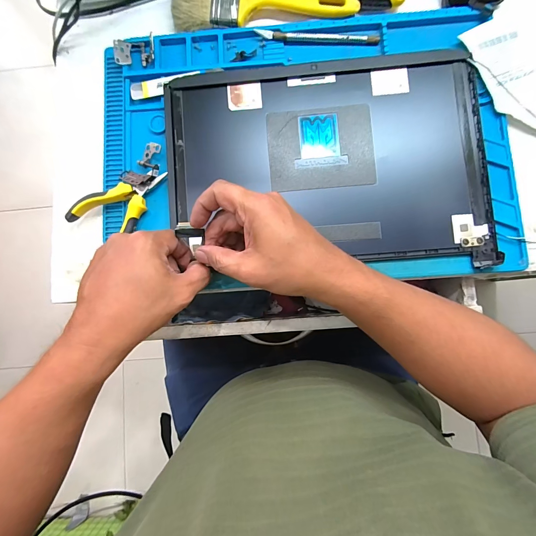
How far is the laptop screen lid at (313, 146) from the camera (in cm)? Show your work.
Edge pixels: (169, 176), (486, 161)
Physical span parallel to the image plane ~ 37.3 cm
Span in the image = sqrt((486 - 169)**2 + (176 - 161)**2) = 317 px
Focal length ~ 290 px
Distance from the camera = focal length * physical span / span in the image = 290 * 37.3 / 317 = 34.1 cm
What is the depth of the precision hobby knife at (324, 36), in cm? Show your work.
Edge pixels: (258, 35), (380, 41)
Physical span parallel to the image plane ~ 15.1 cm
Span in the image = sqrt((380 - 258)**2 + (41 - 35)**2) = 122 px
Distance from the camera = focal length * physical span / span in the image = 290 * 15.1 / 122 = 35.9 cm
